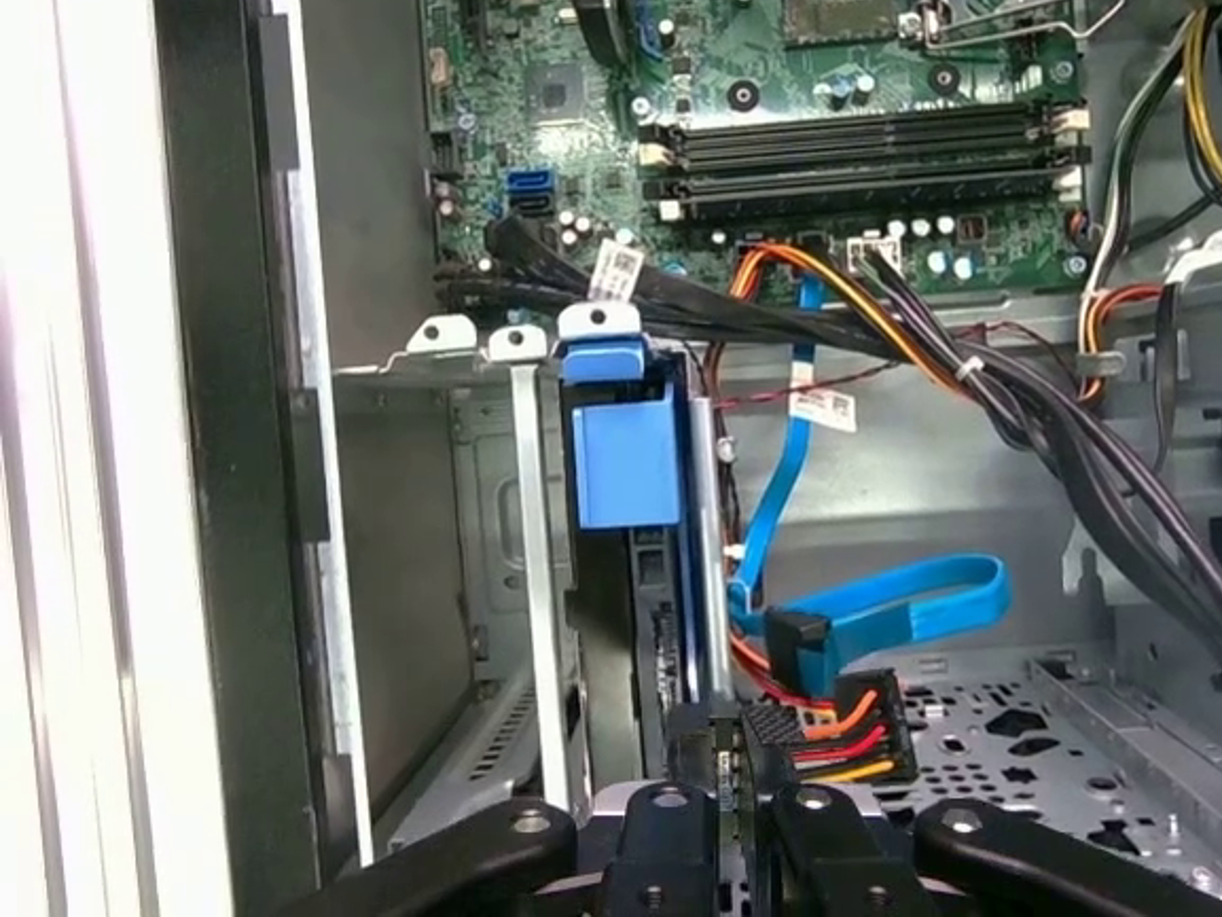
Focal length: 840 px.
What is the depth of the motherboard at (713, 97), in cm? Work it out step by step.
Actual span ≈ 24.6 cm
Opposite edges: (428, 97), (1079, 97)
Span in the image = 1079 - 428 = 651 px
Depth = focal length * actual span / span in the image = 840 * 24.6 / 651 = 31.7 cm
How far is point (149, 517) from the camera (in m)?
0.351
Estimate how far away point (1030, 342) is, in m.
0.323
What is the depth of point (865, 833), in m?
0.106
